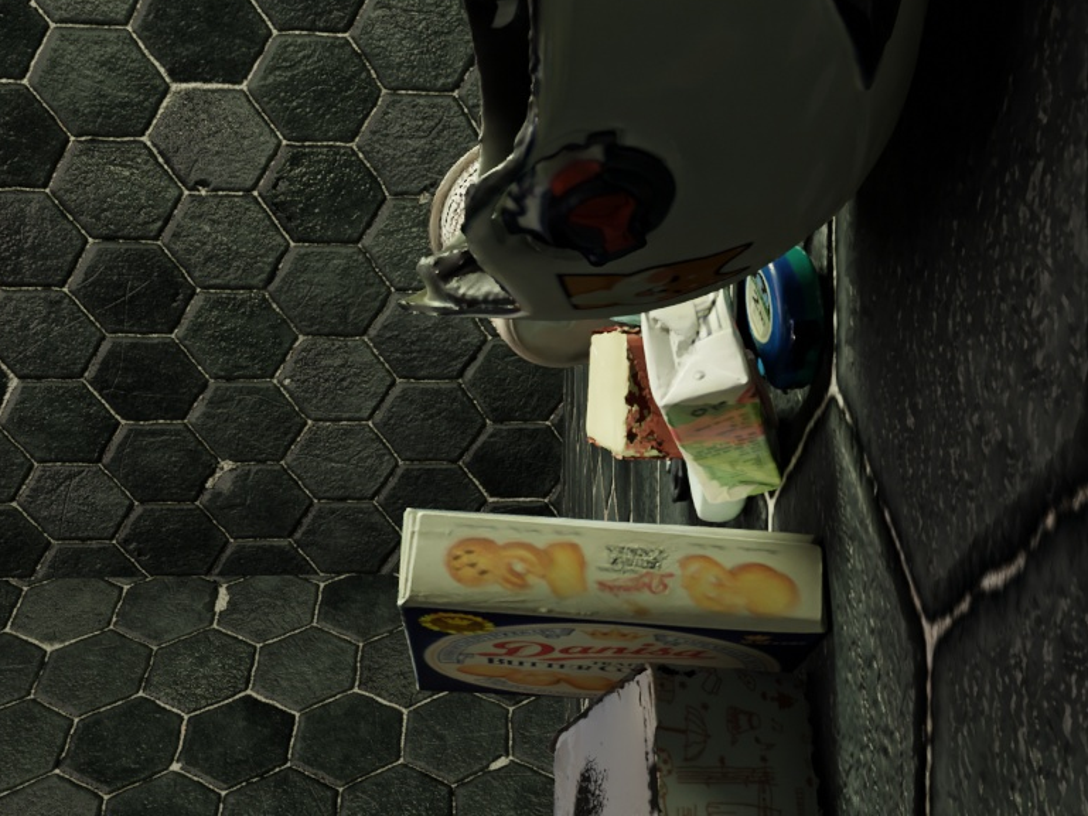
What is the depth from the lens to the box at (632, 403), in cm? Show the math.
Edges: (596, 333), (638, 459)
Actual span parallel to the image plane ~ 9.0 cm
Span in pixels = sqrt((638 - 596)**2 + (459 - 333)**2) = 133 px
Focal length ~ 1300 px
Depth = focal length * actual span / span in pixels = 1300 * 9.0 / 133 = 88.0 cm
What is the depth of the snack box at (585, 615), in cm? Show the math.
Edges: (396, 599), (825, 618)
Actual span parallel to the image plane ~ 20.4 cm
Span in pixels = sqrt((825 - 396)**2 + (618 - 599)**2) = 429 px
Depth = focal length * actual span / span in pixels = 1300 * 20.4 / 429 = 61.8 cm
